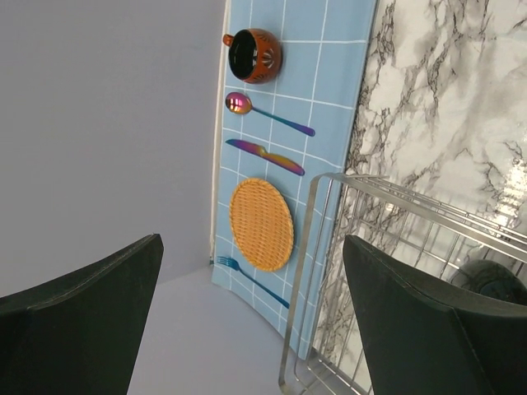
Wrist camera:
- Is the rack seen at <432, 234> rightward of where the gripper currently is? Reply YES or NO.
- YES.
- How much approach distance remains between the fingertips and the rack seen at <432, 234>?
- Approx. 13.9 centimeters.
